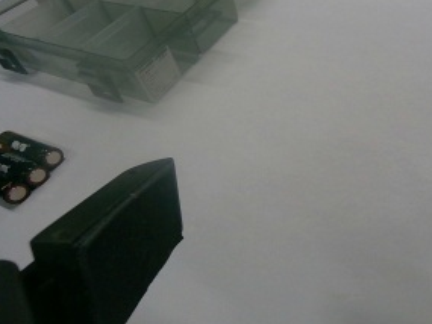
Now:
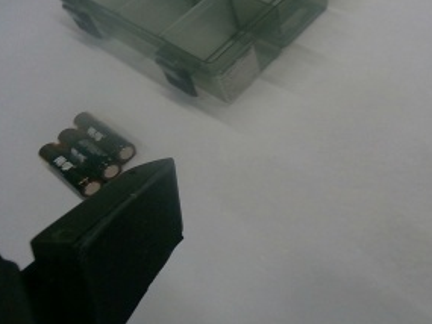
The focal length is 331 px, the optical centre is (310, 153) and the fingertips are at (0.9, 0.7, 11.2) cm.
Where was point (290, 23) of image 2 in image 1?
[202, 28]
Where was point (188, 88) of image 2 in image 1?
[113, 96]
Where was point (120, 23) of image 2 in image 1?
[41, 47]
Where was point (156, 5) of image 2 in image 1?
[76, 32]
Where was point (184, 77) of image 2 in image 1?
[106, 83]
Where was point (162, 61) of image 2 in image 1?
[84, 71]
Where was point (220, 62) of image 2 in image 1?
[137, 60]
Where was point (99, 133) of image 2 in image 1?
[23, 144]
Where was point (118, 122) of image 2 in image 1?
[44, 136]
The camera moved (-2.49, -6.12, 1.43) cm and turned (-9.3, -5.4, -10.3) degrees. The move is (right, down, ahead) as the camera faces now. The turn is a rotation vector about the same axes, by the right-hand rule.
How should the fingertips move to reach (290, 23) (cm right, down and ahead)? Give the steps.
Same point in image 1: (202, 28)
Lens distortion: small
Corrected for the turn = (202, 28) rotated by (9.3, 5.4, 10.3) degrees = (258, -50)
Shift in y = -50 - 23 = -73 px
Pixels from centre = -50 - 153 = -203 px
Depth = (focal length · move down - pixels from centre · move ahead) / shift = (331 · (-6.12) - (-203) · 1.43) / (-73) = (-2025.72 - (-290.29)) / (-73) = -1735.43 / (-73) = 23.8 cm
Right of the camera ≈ -1.4 cm
Down from the camera ≈ -9.5 cm
From the fingertips = (right, down, depth) - fingertips = (-1.4, -9.5, 23.8) - (0.9, 0.7, 11.2) = (-2.3, -10.2, 12.6) cm
Between the fingers? no
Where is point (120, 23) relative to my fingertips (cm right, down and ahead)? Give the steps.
Same point in image 1: (41, 47)
Lens distortion: small
Corrected for the turn = (41, 47) rotated by (9.3, 5.4, 10.3) degrees = (99, -52)
Shift in y = -52 - 23 = -75 px
Pixels from centre = -52 - 153 = -205 px
Depth = (focal length · move down - pixels from centre · move ahead) / shift = (331 · (-6.12) - (-205) · 1.43) / (-75) = (-2025.72 - (-293.15)) / (-75) = -1732.57 / (-75) = 23.1 cm
Right of the camera ≈ -13.3 cm
Down from the camera ≈ -9.3 cm
From the fingertips = (right, down, depth) - fingertips = (-13.3, -9.3, 23.1) - (0.9, 0.7, 11.2) = (-14.2, -10.0, 11.9) cm
Between the fingers? no
